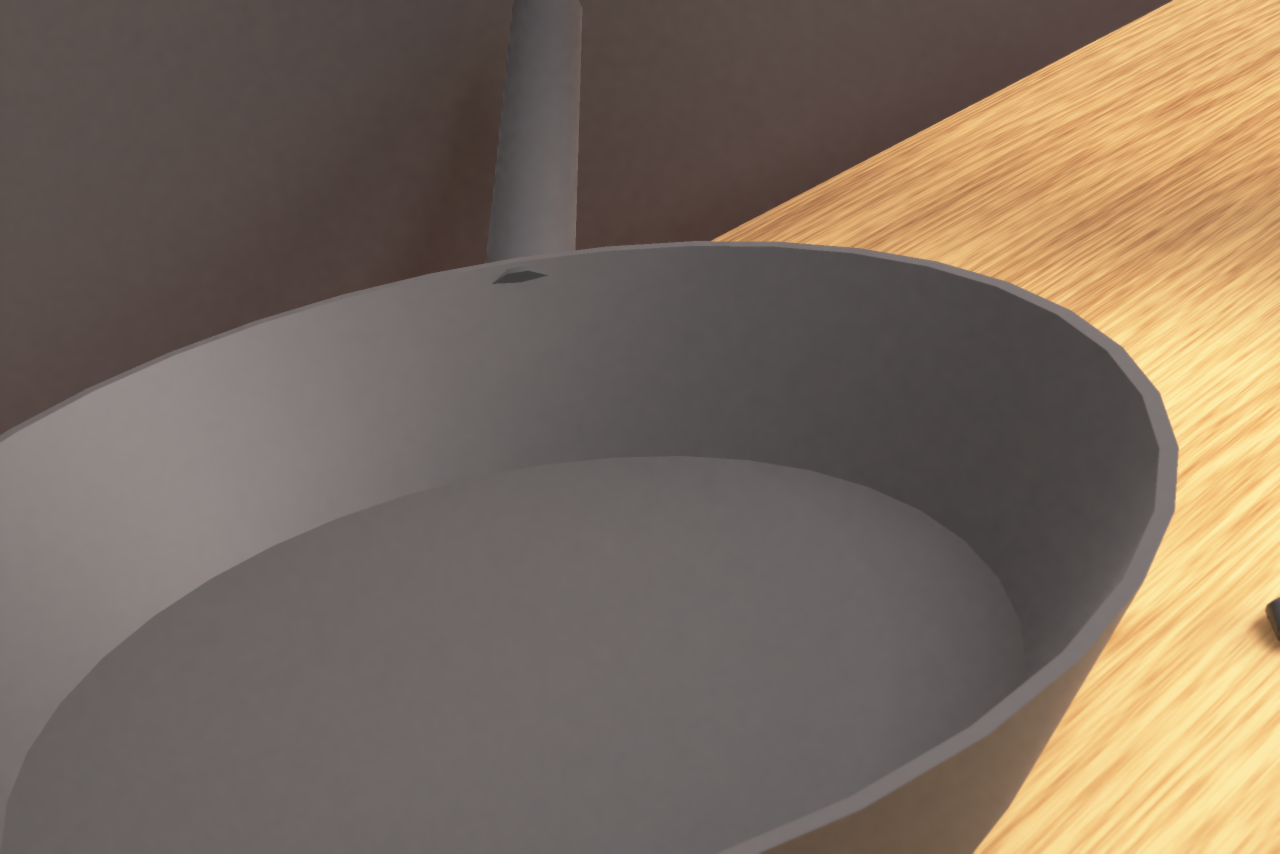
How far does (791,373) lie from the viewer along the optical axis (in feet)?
1.34

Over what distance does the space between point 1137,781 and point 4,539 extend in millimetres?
224

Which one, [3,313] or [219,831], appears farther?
[3,313]

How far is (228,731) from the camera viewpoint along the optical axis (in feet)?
1.14

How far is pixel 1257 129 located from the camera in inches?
22.44

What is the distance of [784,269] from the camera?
413mm

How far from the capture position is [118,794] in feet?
1.10

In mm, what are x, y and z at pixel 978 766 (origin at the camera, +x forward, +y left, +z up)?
(247, -44, -45)

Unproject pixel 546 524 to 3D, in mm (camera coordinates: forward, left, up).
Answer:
(403, 20, -21)

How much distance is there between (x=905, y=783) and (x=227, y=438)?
22.6 centimetres

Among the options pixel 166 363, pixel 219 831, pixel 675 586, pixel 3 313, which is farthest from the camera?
pixel 3 313

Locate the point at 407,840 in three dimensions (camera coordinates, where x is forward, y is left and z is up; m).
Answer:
(0.308, 0.038, -0.068)

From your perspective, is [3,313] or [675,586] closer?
[675,586]

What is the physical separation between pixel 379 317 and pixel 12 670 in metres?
0.12

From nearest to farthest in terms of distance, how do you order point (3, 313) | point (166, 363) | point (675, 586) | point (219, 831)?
1. point (219, 831)
2. point (675, 586)
3. point (166, 363)
4. point (3, 313)

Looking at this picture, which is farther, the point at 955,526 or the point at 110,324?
the point at 110,324

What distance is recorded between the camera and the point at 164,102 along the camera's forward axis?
52.3 centimetres

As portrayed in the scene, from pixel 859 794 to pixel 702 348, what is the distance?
0.657 ft

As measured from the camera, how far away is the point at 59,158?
1.652 feet

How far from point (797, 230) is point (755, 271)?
5.65 inches

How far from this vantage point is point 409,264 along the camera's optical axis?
0.59m

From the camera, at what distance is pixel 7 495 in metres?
0.38

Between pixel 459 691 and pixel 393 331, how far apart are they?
0.11 m
